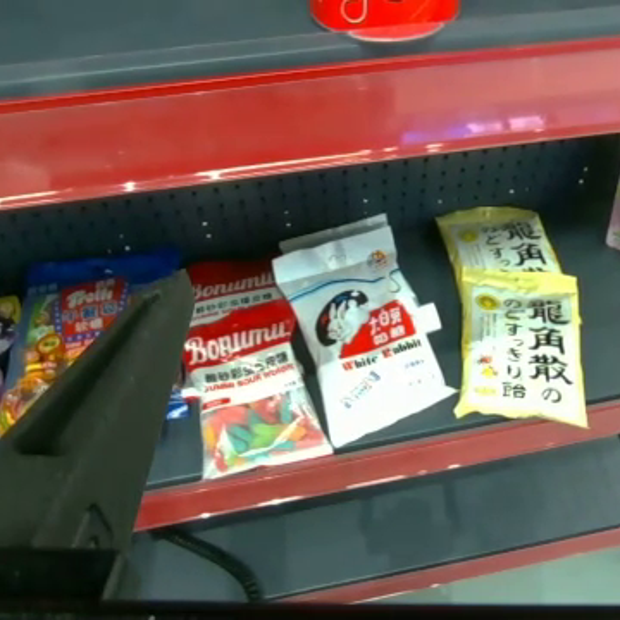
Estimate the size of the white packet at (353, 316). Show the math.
True size ~ 20.7 cm
Opposite edges: (325, 245), (394, 421)
Size in the image = sqrt((394 - 325)**2 + (421 - 245)**2) = 189 px
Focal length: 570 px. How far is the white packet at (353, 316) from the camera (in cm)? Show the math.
Distance from the camera = focal length * true size / size in the image = 570 * 20.7 / 189 = 62.4 cm
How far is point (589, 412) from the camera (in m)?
0.608
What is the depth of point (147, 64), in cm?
22.3
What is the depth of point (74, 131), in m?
0.217
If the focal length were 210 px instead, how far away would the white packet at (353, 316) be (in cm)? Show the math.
Distance from the camera = focal length * true size / size in the image = 210 * 20.7 / 189 = 23.0 cm
